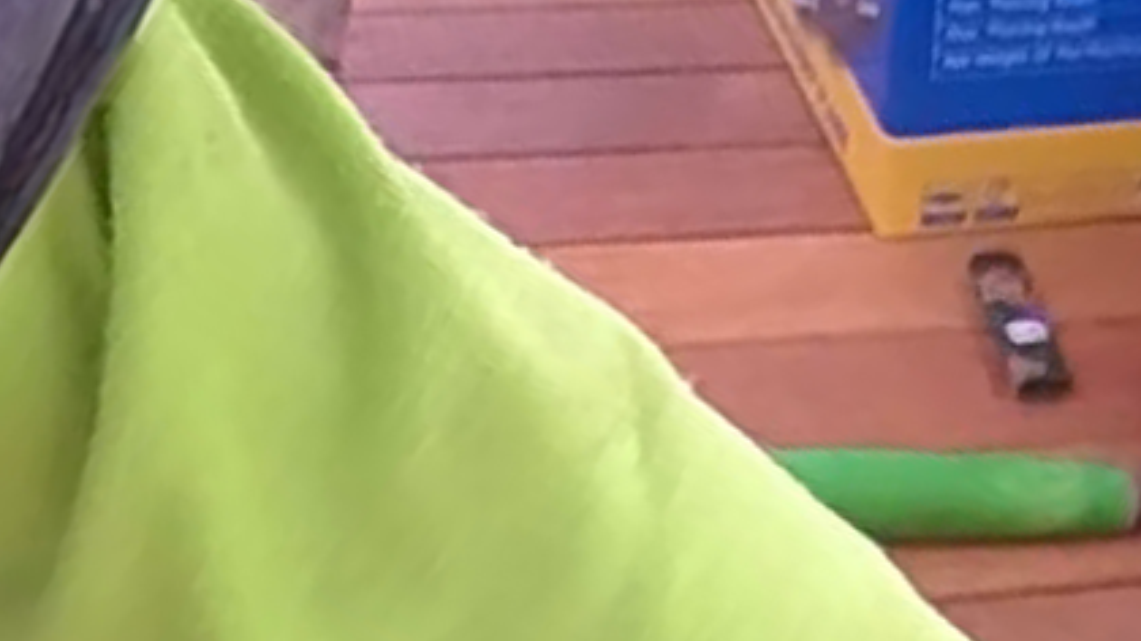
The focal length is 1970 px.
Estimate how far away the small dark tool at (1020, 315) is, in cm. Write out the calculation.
Edge pixels: (992, 247), (1044, 402)
Real size parallel to the image plane ≈ 5.6 cm
Apparent size = √((1044 − 992)² + (402 − 247)²) = 163 px
Depth = focal length × real size ÷ apparent size = 1970 × 5.6 ÷ 163 = 67.7 cm
